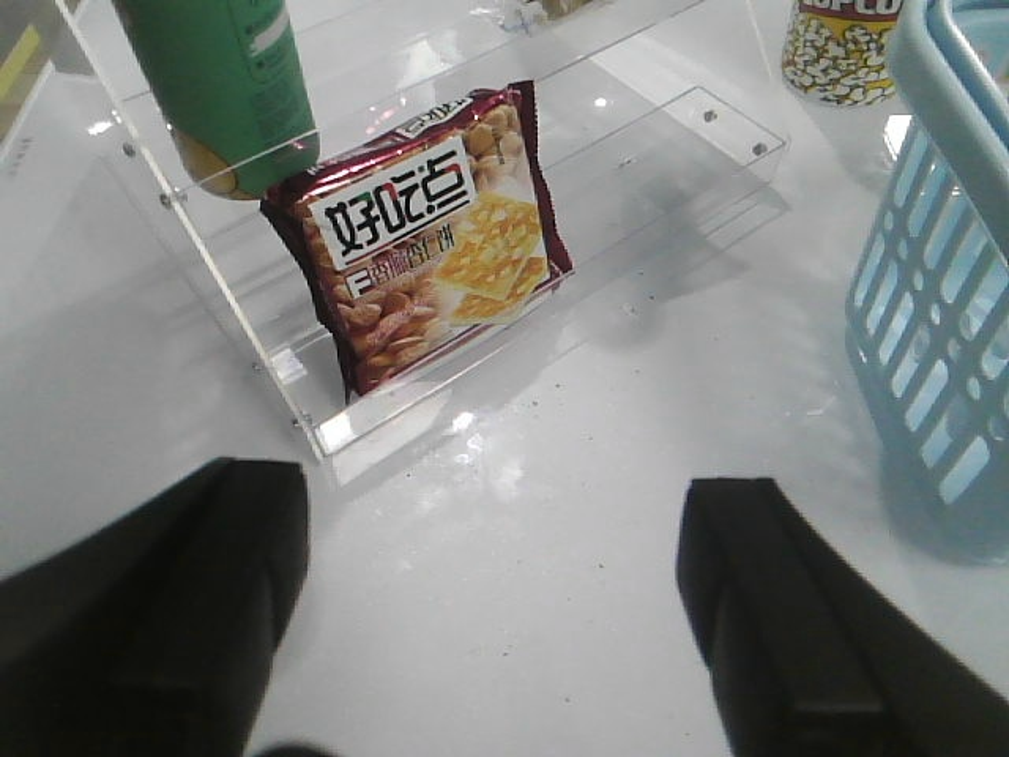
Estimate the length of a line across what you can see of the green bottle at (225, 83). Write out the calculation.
True span ≈ 6.3 cm
Edges: (161, 109), (297, 55)
Span in pixels = √((297 - 161)² + (109 - 55)²) = 146 px
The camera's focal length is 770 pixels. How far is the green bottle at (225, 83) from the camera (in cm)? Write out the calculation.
Depth = focal length × true span / span in pixels = 770 × 6.3 / 146 = 33.2 cm
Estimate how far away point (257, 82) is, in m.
0.330
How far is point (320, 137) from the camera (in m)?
0.359
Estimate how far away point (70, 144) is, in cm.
55.9
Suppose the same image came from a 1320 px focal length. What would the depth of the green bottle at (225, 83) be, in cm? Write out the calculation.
Depth = focal length × true span / span in pixels = 1320 × 6.3 / 146 = 57.0 cm
